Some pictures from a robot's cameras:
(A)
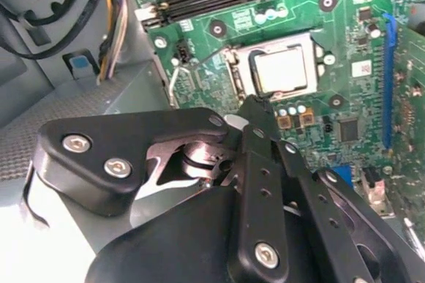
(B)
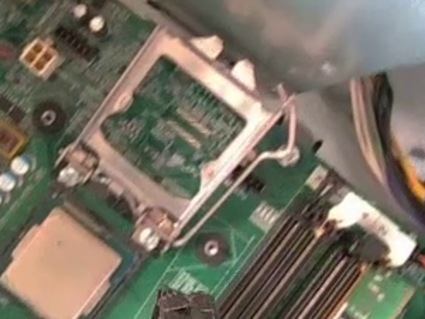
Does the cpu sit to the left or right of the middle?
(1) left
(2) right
(1) left
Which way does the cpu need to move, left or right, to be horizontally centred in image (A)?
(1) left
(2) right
(1) left
